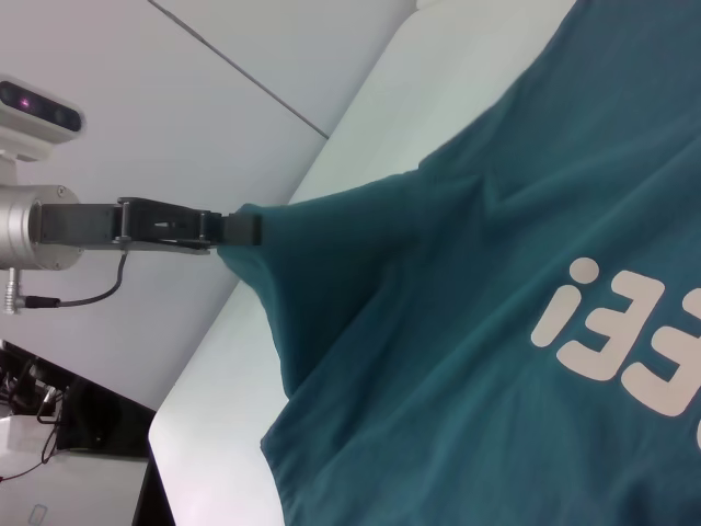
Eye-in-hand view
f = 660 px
Question: What's the depth of the spot at column 223, row 494 in this frame?
A. 45.1 inches
B. 21.4 inches
C. 10.2 inches
D. 94.9 inches
Answer: B.

Question: What's the z-distance of the spot at column 354, row 309 from the camera?
A. 18.5 inches
B. 36.0 inches
Answer: A.

Question: So how far away from us is the spot at column 579, row 372 in this picture?
A. 24.5 inches
B. 17.2 inches
C. 12.1 inches
Answer: C.

Question: Along the viewing direction, how far away is the spot at column 675, row 368?
A. 10.7 inches
B. 2.4 inches
C. 5.1 inches
Answer: A.

Question: Distance of the spot at column 397, row 186 from the lens?
A. 10.0 inches
B. 17.9 inches
Answer: B.

Question: The spot at column 223, row 494 from the spot at column 397, row 186, distance?
A. 48.5 inches
B. 100.1 inches
C. 11.4 inches
D. 23.5 inches
Answer: C.

Question: What distance is the spot at column 318, row 110 from the camera at?
A. 11.6 inches
B. 7.0 inches
C. 32.3 inches
D. 19.4 inches
Answer: C.

Question: Find the distance between the spot at column 644, row 111 and the camera.
A. 3.8 inches
B. 2.0 inches
C. 14.6 inches
D. 7.5 inches
Answer: C.

